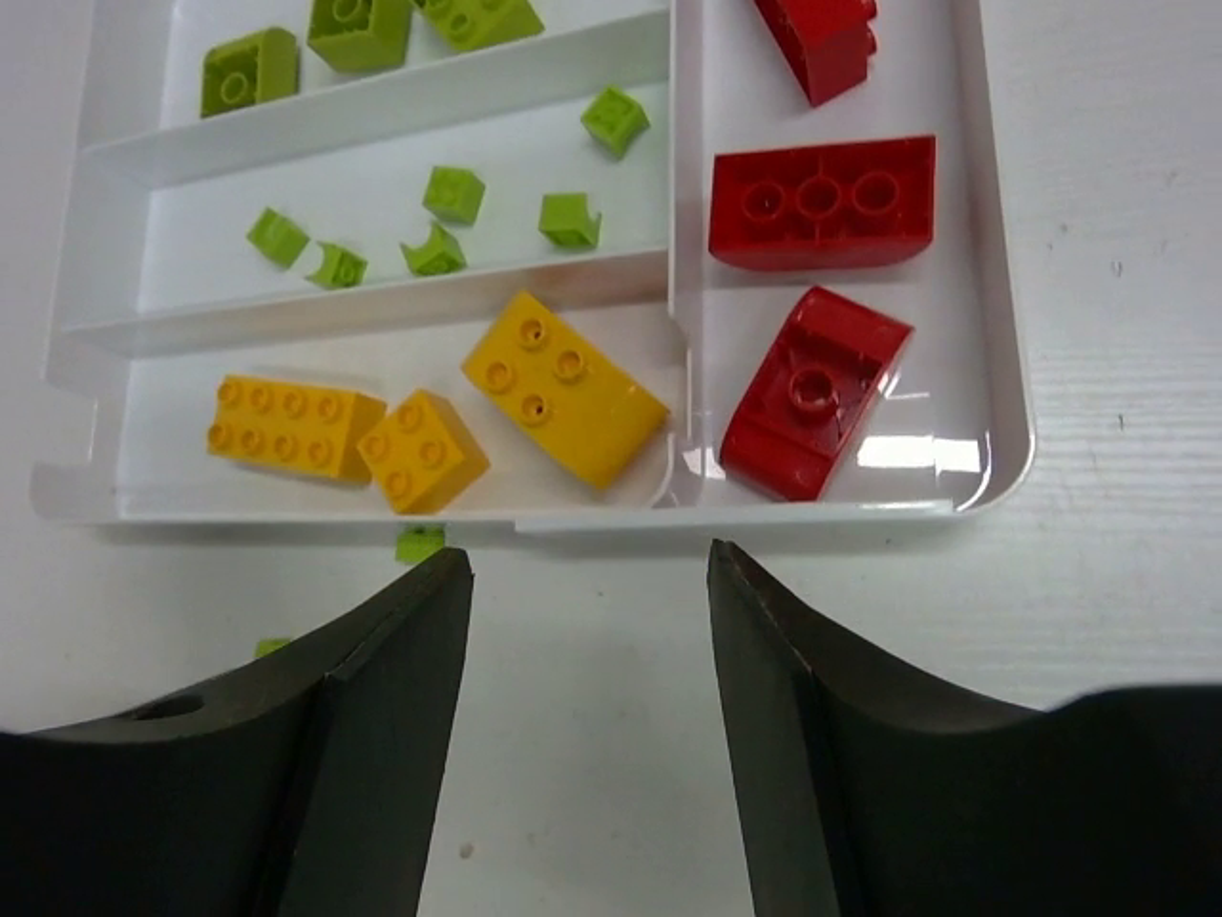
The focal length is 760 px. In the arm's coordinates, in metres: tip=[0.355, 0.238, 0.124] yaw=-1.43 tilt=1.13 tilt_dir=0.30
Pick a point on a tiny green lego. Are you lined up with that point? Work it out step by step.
Tiny green lego: at (249, 71)
Spot straight below the gripper: (702, 589)
Gap right in the picture: about -0.175 m
Gap up in the picture: about 0.219 m
Picture right, in the arm's axes = (cos(yaw), sin(yaw)) = (cos(-1.43), sin(-1.43)) = (0.140, -0.990)
Picture up, in the arm's axes = (-sin(yaw), cos(yaw)) = (0.990, 0.140)
Move = gap right * picture right + gap up * picture up = -0.175 * (0.140, -0.990) + 0.219 * (0.990, 0.140) = (0.192, 0.204) m
New position = tip + move = (0.355, 0.238) + (0.192, 0.204) = (0.547, 0.442) m
Length of the move = sqrt(0.192^2 + 0.204^2) = 0.280 m
Lined up (within 0.02 m)? 0.280 >= 0.02, so no
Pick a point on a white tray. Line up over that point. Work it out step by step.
White tray: at (176, 247)
Spot straight below the gripper: (702, 589)
Gap right in the picture: about -0.229 m
Gap up in the picture: about 0.158 m
Picture right, in the arm's axes = (cos(yaw), sin(yaw)) = (cos(-1.43), sin(-1.43)) = (0.140, -0.990)
Picture up, in the arm's axes = (-sin(yaw), cos(yaw)) = (0.990, 0.140)
Move = gap right * picture right + gap up * picture up = -0.229 * (0.140, -0.990) + 0.158 * (0.990, 0.140) = (0.124, 0.249) m
New position = tip + move = (0.355, 0.238) + (0.124, 0.249) = (0.479, 0.487) m
Length of the move = sqrt(0.124^2 + 0.249^2) = 0.278 m
Lined up already (within 0.02 m)? 0.278 >= 0.02, so no
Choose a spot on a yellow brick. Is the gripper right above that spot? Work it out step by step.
Yellow brick: at (569, 400)
Spot straight below the gripper: (702, 589)
Gap right in the picture: about -0.025 m
Gap up in the picture: about 0.052 m
Picture right, in the arm's axes = (cos(yaw), sin(yaw)) = (cos(-1.43), sin(-1.43)) = (0.140, -0.990)
Picture up, in the arm's axes = (-sin(yaw), cos(yaw)) = (0.990, 0.140)
Move = gap right * picture right + gap up * picture up = -0.025 * (0.140, -0.990) + 0.052 * (0.990, 0.140) = (0.048, 0.032) m
New position = tip + move = (0.355, 0.238) + (0.048, 0.032) = (0.403, 0.270) m
Length of the move = sqrt(0.048^2 + 0.032^2) = 0.058 m
Lined up (within 0.02 m)? 0.058 >= 0.02, so no
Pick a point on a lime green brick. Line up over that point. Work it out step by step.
Lime green brick: at (617, 119)
Spot straight below the gripper: (702, 589)
Gap right in the picture: about -0.016 m
Gap up in the picture: about 0.157 m
Picture right, in the arm's axes = (cos(yaw), sin(yaw)) = (cos(-1.43), sin(-1.43)) = (0.140, -0.990)
Picture up, in the arm's axes = (-sin(yaw), cos(yaw)) = (0.990, 0.140)
Move = gap right * picture right + gap up * picture up = -0.016 * (0.140, -0.990) + 0.157 * (0.990, 0.140) = (0.153, 0.038) m
New position = tip + move = (0.355, 0.238) + (0.153, 0.038) = (0.508, 0.276) m
Length of the move = sqrt(0.153^2 + 0.038^2) = 0.158 m
Lined up already (within 0.02 m)? 0.158 >= 0.02, so no
